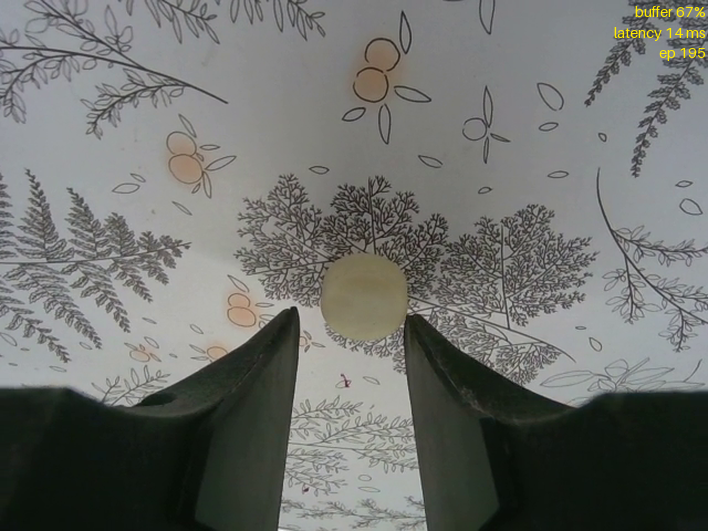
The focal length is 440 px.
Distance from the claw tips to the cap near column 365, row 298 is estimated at 14 mm.
